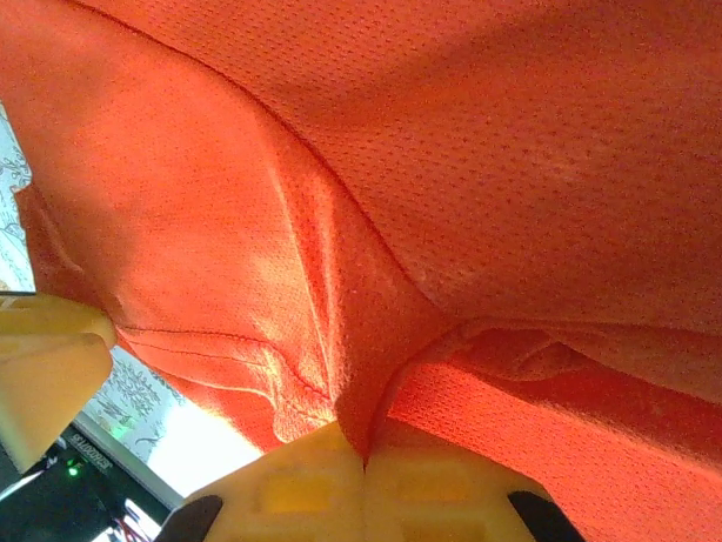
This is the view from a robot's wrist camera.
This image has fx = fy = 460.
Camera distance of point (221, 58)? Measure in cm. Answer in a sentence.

In camera coordinates, point (221, 58) has a depth of 9.7 centimeters.

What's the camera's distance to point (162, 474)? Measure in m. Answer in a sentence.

Relative to the camera, point (162, 474) sits at a depth of 0.268 meters.

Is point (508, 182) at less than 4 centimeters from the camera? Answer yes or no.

no

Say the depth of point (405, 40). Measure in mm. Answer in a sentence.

The estimated depth of point (405, 40) from the camera is 78 millimeters.

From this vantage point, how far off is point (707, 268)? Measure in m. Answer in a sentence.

The camera sees point (707, 268) at a depth of 0.067 meters.

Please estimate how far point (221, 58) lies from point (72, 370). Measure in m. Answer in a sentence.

The straight-line distance between point (221, 58) and point (72, 370) is 0.109 meters.

